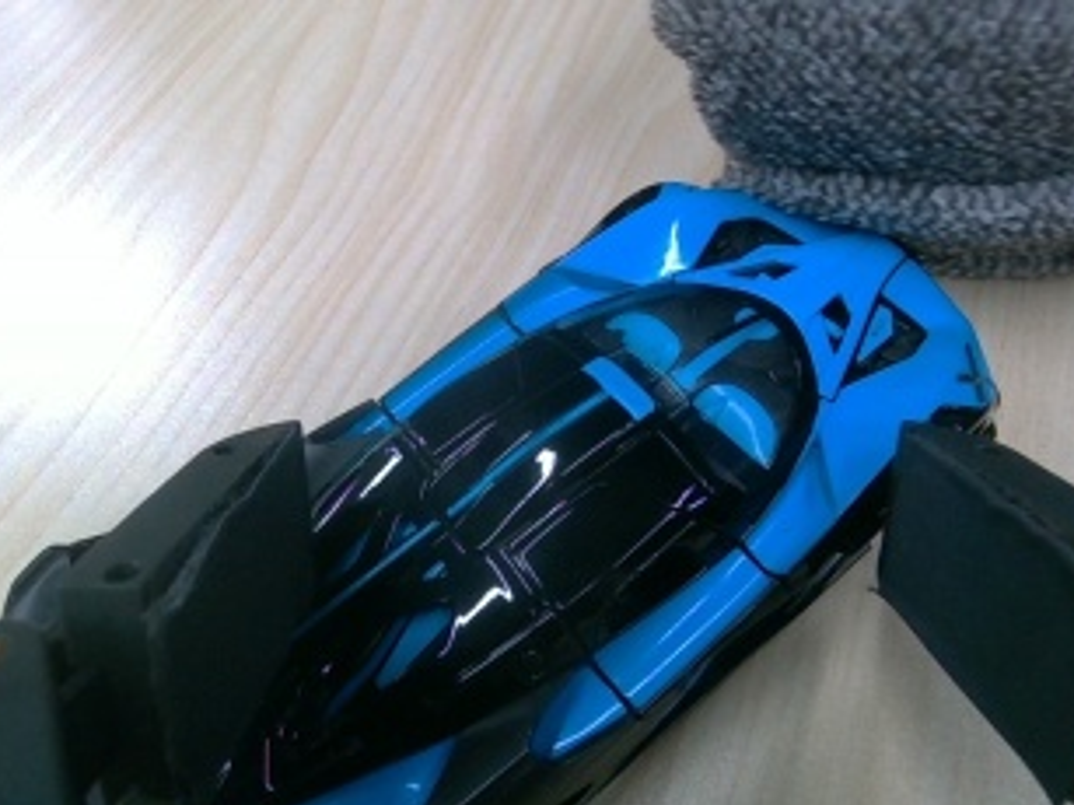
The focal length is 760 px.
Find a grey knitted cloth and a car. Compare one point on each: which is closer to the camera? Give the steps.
Grey knitted cloth: at (914, 117), depth ≈ 11.7 cm
Car: at (599, 498), depth ≈ 9.4 cm
Compare the depths: 9.4 < 11.7
Closer: car
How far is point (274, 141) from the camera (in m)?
0.191
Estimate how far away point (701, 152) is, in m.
0.169
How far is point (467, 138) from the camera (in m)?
0.182
